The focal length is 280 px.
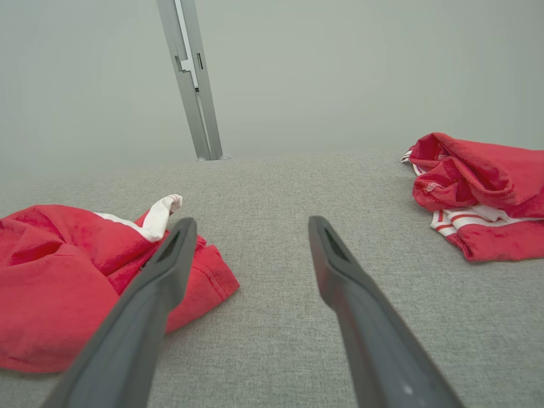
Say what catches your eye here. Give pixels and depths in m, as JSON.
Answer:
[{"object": "garment", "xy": [33, 283], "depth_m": 0.175}]

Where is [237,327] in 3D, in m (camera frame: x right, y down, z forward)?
(-0.024, 0.089, 0.199)

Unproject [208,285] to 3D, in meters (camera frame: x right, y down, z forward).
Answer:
(-0.045, 0.059, 0.197)

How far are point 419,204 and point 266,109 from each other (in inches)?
19.69

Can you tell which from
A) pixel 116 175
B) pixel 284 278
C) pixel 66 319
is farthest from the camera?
pixel 116 175

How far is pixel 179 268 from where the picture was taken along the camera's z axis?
0.276 feet

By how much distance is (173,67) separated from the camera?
0.657 metres

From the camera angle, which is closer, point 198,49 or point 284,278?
point 284,278

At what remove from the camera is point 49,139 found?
29.87 inches

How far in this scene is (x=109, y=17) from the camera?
0.595m

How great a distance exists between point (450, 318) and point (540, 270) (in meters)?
0.093

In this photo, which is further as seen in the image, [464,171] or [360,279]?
[464,171]

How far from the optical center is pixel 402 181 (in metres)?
0.345

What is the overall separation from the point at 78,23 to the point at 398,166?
0.753 m

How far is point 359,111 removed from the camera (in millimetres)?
709

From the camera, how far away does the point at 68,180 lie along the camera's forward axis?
1.420ft

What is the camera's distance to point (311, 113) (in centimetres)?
71.3

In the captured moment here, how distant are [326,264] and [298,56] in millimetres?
658
